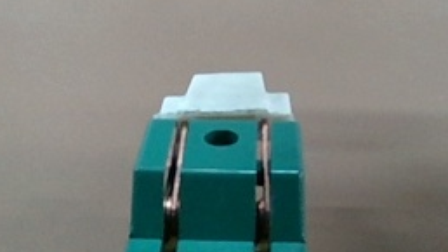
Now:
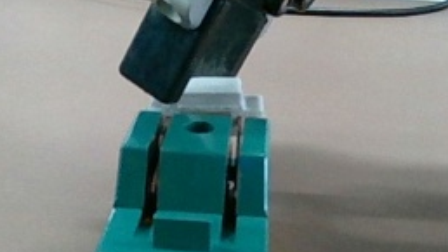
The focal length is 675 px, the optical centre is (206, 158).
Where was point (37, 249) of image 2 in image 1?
out of view
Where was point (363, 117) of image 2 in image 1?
[388, 86]
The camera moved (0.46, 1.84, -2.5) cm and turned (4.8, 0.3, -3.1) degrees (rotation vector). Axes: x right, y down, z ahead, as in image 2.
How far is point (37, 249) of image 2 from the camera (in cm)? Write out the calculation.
In image 1: out of view, so can't triangulate
Depth by eye ≈ 22.3 cm
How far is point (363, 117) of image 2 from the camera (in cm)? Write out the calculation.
In image 1: (388, 86)
Lens distortion: small
Corrected for the turn = (388, 86) rotated by (-4.8, -0.3, 3.1) degrees = (385, 153)
Parallax in y = 153 - 117 = 36 px
Pixels from centre = 153 - 158 = -5 px
Depth = (focal length · move down - pixels from centre · move ahead) / parallax = (675 · 1.84 - (-5) · (-2.5)) / 36 = (1242 - 12.5) / 36 = 1229.5 / 36 = 34.2 cm
